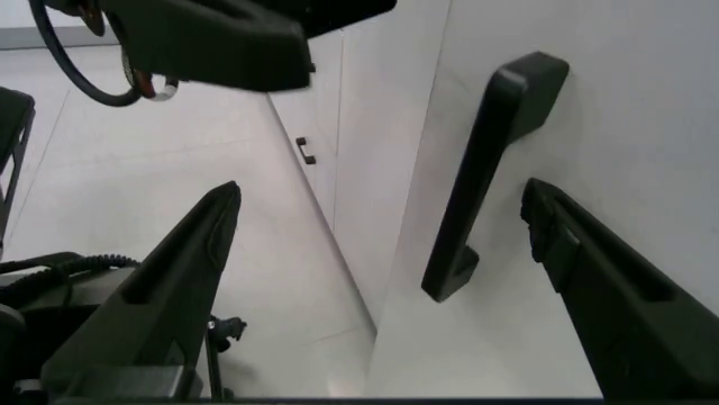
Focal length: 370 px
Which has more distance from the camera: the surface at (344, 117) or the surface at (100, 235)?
surface at (100, 235)
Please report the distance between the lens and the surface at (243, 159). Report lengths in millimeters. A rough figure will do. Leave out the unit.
1125
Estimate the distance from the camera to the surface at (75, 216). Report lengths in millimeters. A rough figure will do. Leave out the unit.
1011
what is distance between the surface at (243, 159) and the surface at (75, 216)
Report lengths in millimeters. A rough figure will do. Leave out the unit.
481
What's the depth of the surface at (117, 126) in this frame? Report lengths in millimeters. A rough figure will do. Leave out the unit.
1320
